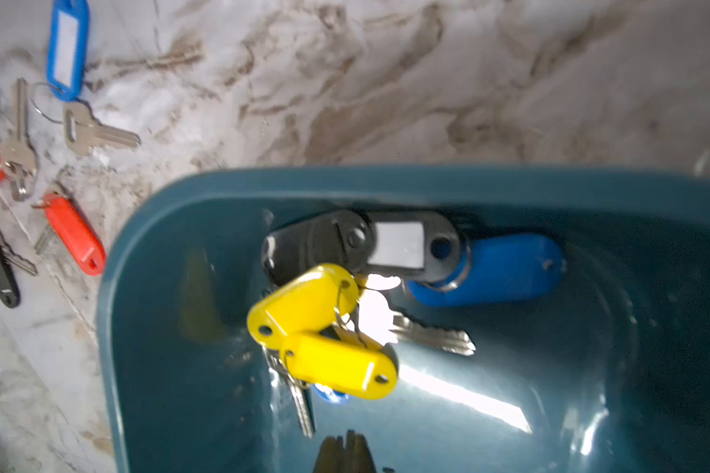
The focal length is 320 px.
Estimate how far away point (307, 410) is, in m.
0.151
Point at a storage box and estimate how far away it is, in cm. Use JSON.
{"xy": [192, 432], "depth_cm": 12.2}
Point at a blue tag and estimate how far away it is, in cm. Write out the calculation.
Location: (497, 270)
Edge pixels: (481, 239), (489, 303)
Span in pixels = sqrt((489 - 481)**2 + (303 - 239)**2) = 64 px
Actual span ~ 2.0 cm
Depth = focal length * actual span / span in pixels = 320 * 2.0 / 64 = 10.0 cm
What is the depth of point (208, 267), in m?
0.110
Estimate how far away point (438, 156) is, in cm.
11.2
